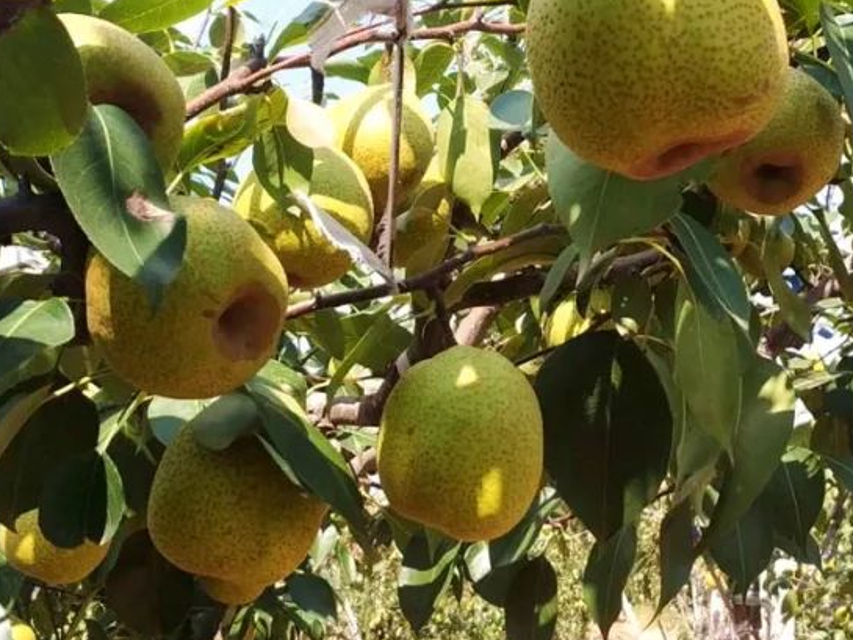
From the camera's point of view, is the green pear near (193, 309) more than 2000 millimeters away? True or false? False.
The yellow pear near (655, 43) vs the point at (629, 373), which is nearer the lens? The yellow pear near (655, 43).
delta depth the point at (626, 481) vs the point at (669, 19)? Approx. 117 millimeters.
